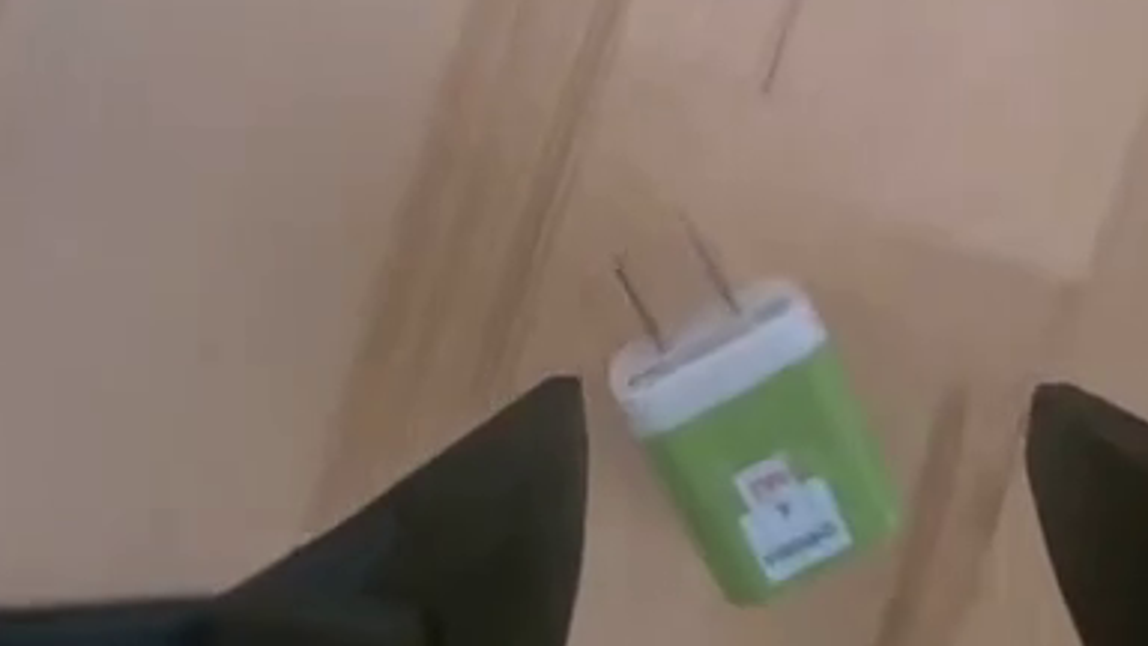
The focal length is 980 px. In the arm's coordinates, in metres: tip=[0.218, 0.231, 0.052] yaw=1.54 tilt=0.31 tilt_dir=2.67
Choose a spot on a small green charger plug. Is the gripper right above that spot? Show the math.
Small green charger plug: pixel (733, 390)
Going straight down, the gripper lands at: (765, 388)
Gap right in the image ≈ -0.004 m
Gap up in the image ≈ 0.000 m
Image right, in the arm's axes = (cos(yaw), sin(yaw)) = (cos(1.54), sin(1.54)) = (0.031, 1.000)
Image up, in the arm's axes = (-sin(yaw), cos(yaw)) = (-1.000, 0.031)
Move = gap right * image right + gap up * image up = -0.004 * (0.031, 1.000) + 0.000 * (-1.000, 0.031) = (0.000, -0.004) m
Target = tip + move = (0.218, 0.231) + (0.000, -0.004) = (0.218, 0.227) m
Length of the move = sqrt(0.000^2 + (-0.004)^2) = 0.004 m
Lined up (within 0.02 m)? 0.004 < 0.02, so yes
